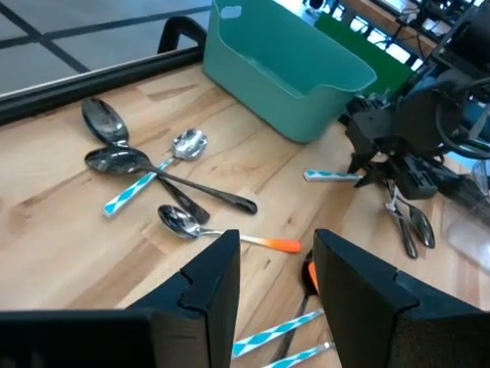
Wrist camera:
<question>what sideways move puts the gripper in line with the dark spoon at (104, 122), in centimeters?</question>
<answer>left 17.5</answer>
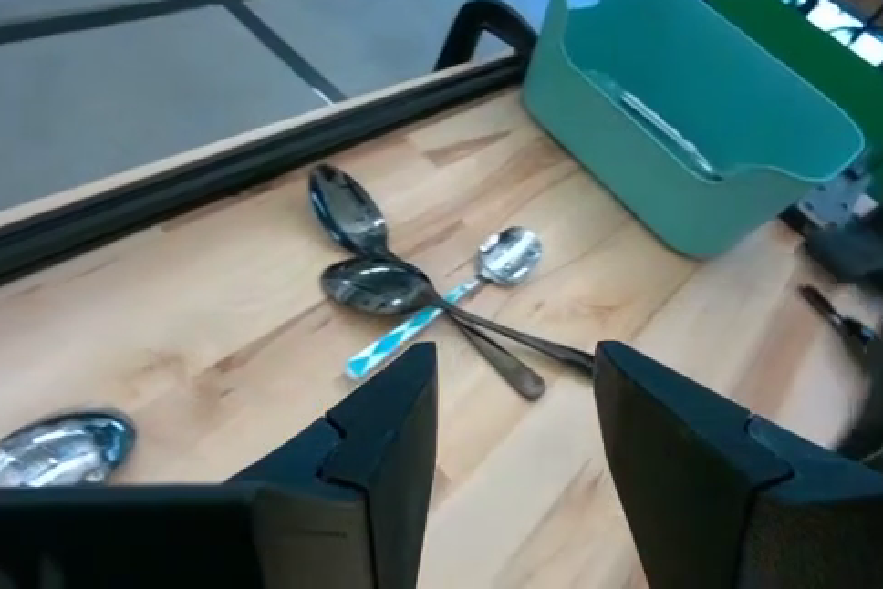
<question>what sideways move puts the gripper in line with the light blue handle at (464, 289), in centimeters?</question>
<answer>left 1.1</answer>
